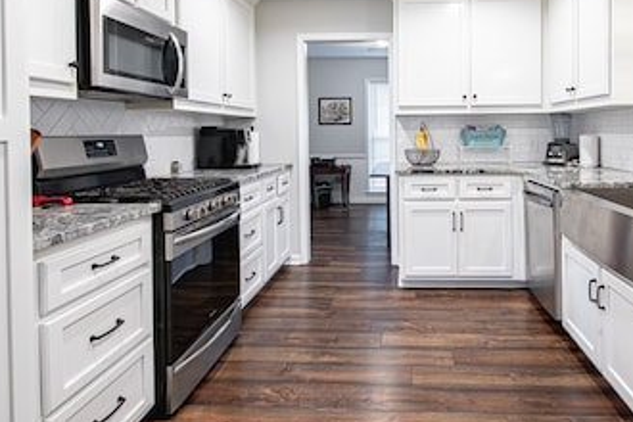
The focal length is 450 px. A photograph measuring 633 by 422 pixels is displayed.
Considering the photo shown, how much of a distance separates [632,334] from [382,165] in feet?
20.0

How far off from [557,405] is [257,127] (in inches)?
126

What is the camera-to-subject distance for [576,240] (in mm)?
2276

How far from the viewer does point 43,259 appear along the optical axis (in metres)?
1.49

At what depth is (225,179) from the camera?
108 inches

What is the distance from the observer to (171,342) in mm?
2143

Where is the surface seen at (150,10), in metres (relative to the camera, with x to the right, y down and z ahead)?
(-0.87, -1.10, 2.47)

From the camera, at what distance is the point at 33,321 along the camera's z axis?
1348 millimetres

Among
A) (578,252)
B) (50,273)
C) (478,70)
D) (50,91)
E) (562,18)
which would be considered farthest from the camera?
(478,70)

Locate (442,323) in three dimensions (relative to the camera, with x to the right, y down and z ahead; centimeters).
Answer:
(82, 67, 291)

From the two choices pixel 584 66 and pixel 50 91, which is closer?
pixel 50 91

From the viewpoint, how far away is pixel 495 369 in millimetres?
2334

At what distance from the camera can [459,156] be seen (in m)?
3.94

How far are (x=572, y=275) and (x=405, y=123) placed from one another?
2.06 meters

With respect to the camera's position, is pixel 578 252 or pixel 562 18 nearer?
pixel 578 252

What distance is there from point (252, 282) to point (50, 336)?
1837mm

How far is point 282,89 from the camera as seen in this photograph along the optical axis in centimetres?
418

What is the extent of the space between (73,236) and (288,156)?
2.81 meters

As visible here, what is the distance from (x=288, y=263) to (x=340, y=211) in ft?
8.72

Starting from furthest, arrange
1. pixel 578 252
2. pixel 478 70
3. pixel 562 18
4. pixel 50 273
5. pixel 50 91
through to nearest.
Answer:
pixel 478 70 > pixel 562 18 > pixel 578 252 > pixel 50 91 > pixel 50 273

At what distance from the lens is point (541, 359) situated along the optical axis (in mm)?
2383

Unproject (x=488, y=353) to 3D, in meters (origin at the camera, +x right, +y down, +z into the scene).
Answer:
(0.95, 0.74, 2.49)

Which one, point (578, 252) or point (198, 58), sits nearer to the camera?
point (578, 252)
